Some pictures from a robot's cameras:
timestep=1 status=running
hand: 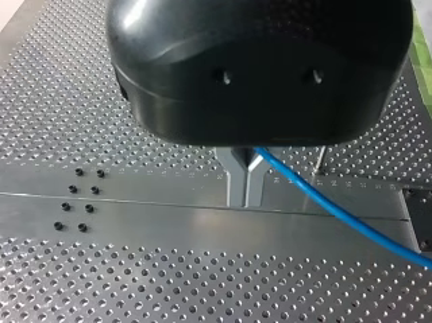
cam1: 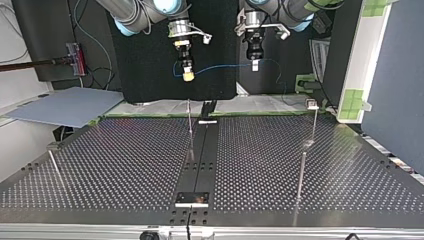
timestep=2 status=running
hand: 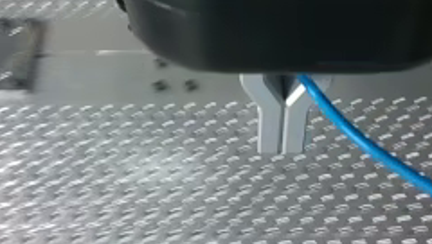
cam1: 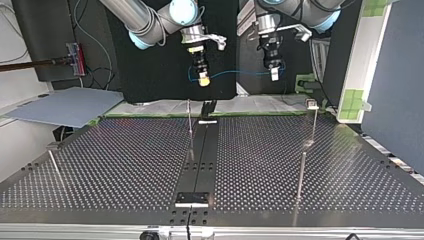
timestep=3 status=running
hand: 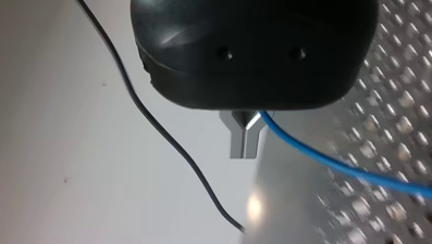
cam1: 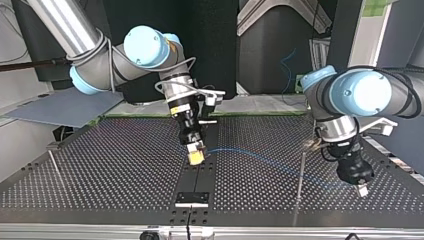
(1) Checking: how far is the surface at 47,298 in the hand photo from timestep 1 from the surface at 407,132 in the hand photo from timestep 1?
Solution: About 0.559 m.
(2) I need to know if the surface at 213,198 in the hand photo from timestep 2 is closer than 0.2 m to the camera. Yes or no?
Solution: No.
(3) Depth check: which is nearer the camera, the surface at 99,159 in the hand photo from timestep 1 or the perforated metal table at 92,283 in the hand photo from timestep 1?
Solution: The perforated metal table at 92,283 in the hand photo from timestep 1.
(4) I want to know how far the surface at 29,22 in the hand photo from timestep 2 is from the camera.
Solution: About 0.594 m.
